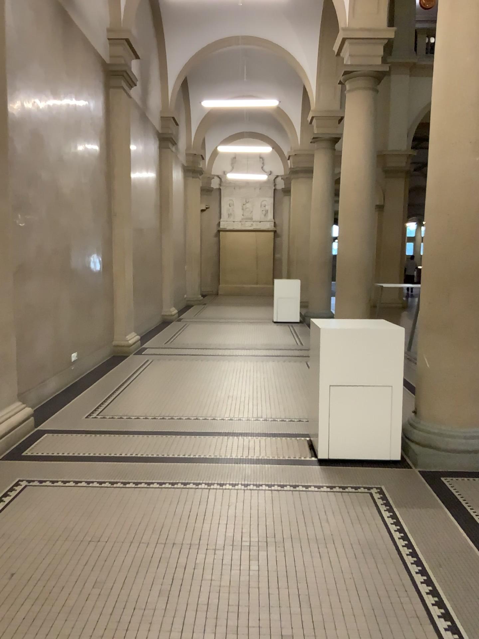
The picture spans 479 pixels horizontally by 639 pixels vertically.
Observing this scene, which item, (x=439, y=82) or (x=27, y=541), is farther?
(x=439, y=82)

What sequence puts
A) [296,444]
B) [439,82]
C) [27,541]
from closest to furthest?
1. [27,541]
2. [439,82]
3. [296,444]

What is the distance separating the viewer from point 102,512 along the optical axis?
3109 millimetres

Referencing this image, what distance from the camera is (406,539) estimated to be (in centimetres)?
282

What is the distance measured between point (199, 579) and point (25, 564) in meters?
0.86

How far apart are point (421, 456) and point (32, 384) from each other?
10.8ft

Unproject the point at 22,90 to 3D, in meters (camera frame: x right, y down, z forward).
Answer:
(-1.85, -1.93, 4.52)

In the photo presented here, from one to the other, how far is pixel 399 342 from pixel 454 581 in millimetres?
1728

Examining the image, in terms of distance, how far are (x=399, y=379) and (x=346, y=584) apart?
174 cm

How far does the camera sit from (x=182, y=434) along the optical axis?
4.47m

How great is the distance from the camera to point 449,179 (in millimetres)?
3740

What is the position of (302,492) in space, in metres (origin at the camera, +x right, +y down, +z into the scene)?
(0.39, 1.11, 3.39)

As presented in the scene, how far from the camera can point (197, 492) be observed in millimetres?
3379

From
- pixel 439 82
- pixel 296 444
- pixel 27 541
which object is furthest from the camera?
pixel 296 444

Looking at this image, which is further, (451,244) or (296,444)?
(296,444)

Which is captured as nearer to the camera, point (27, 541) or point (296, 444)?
point (27, 541)

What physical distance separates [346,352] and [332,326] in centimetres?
21

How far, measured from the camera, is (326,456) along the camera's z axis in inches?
155

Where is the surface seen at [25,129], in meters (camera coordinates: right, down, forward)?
(-1.84, -1.60, 4.56)

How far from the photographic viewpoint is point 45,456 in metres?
3.92

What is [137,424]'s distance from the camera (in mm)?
4695

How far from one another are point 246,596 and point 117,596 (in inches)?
22.4

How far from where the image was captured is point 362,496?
131 inches
